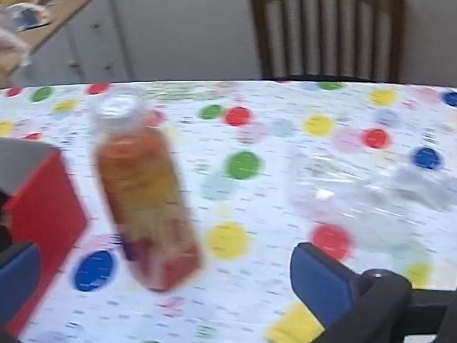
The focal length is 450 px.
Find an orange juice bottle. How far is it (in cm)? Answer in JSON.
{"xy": [135, 168], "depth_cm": 32.9}
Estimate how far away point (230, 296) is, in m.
0.381
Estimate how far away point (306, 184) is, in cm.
47.2
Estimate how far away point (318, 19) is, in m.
1.193
